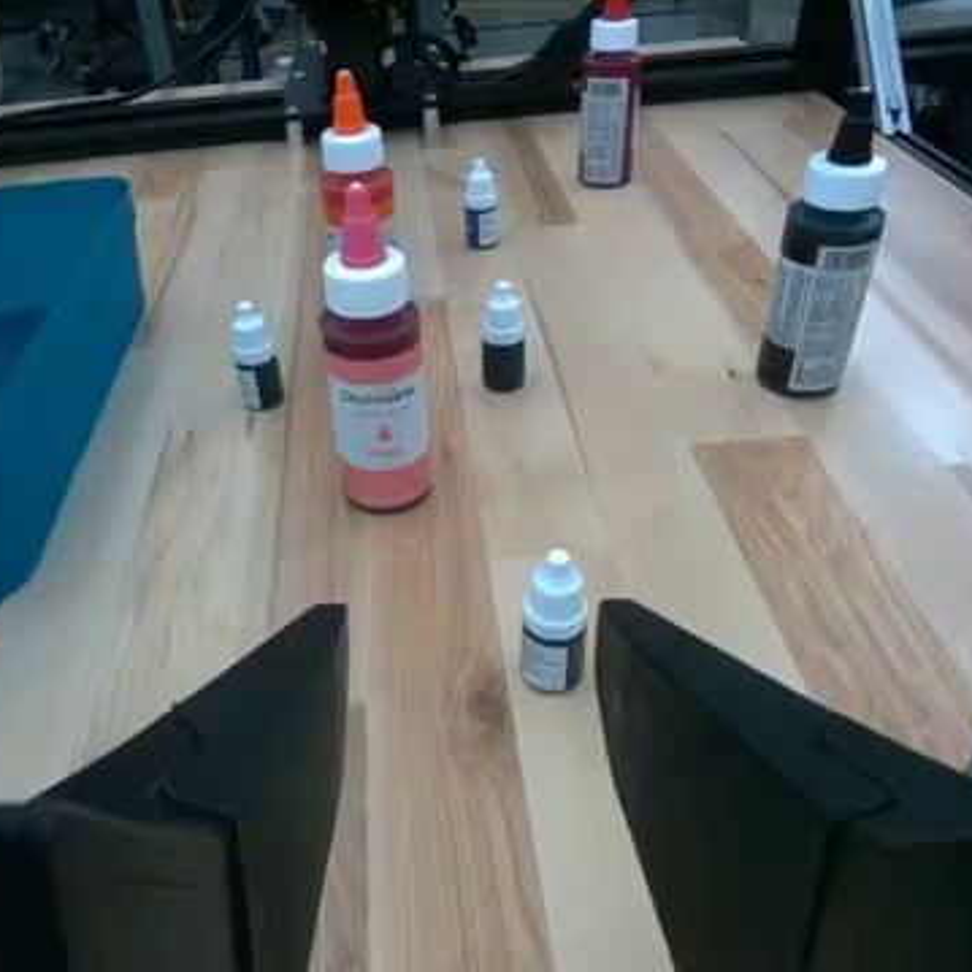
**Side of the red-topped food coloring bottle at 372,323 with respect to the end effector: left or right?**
left

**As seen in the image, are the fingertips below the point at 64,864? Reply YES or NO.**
NO

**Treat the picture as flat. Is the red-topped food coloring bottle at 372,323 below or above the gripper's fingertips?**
above

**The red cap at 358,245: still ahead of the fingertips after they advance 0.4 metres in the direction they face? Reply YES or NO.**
NO

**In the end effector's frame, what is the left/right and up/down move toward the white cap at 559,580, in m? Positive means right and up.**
[+0.034, -0.052]

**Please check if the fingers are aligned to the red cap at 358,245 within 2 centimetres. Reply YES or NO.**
NO

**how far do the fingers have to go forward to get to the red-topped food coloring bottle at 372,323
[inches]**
7.6

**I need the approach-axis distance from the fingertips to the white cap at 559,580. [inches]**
5.0

